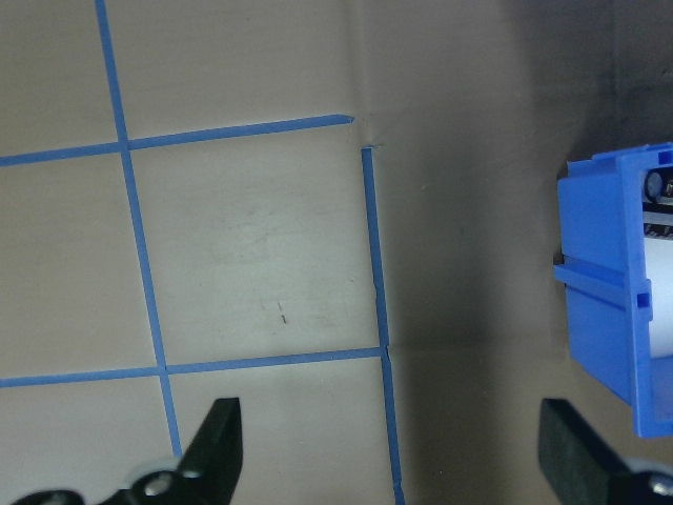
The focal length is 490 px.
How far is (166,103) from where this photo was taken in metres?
0.477

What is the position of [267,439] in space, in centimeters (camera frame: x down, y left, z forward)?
(20.3, 8.0, 53.0)

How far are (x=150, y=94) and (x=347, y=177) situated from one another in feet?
0.686

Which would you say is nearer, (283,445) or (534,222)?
(534,222)

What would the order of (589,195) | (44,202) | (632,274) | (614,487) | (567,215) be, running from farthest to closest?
(44,202)
(567,215)
(589,195)
(632,274)
(614,487)

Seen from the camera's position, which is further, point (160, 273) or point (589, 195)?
point (160, 273)

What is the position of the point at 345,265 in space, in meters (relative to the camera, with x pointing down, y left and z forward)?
(0.013, -0.005, 0.493)

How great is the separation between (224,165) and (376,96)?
0.164 m

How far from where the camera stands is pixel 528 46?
44.9 cm

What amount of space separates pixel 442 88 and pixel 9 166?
0.441m

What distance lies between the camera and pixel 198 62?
0.469m

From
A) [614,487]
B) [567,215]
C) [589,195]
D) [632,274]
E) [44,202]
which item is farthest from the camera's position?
[44,202]

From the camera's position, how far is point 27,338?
0.528 m

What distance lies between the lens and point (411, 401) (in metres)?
0.513

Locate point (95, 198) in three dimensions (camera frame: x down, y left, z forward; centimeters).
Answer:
(-5.6, 25.1, 49.7)

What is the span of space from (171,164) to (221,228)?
8.0cm

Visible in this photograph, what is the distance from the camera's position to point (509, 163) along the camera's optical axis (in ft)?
1.533

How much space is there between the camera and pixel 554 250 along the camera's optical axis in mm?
478

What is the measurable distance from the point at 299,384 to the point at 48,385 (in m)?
0.278

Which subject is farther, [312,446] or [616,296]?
[312,446]

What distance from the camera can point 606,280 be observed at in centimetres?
38.4

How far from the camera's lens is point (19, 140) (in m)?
0.492

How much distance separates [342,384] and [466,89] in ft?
1.050
